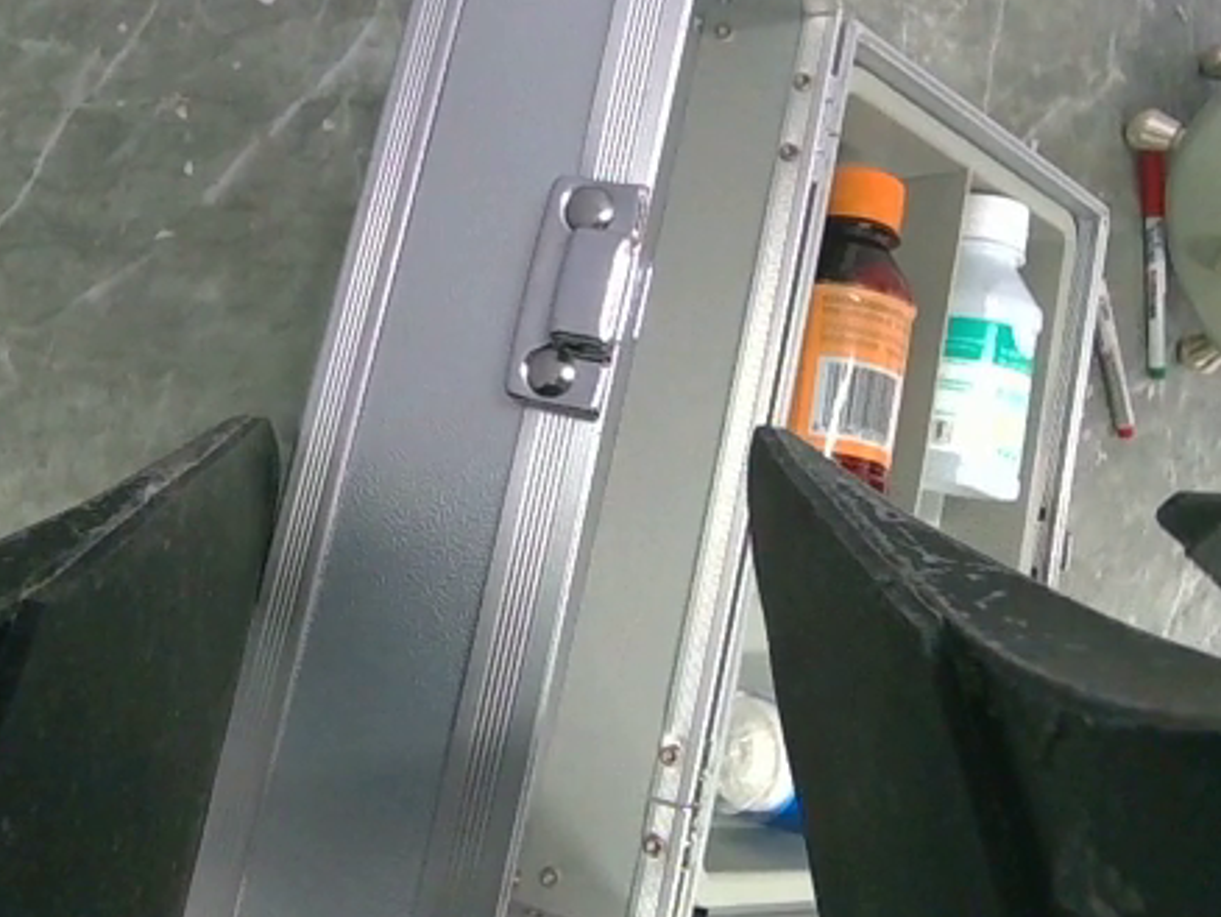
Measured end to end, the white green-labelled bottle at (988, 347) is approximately 10.3 centimeters.
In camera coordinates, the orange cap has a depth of 32.3 centimeters.
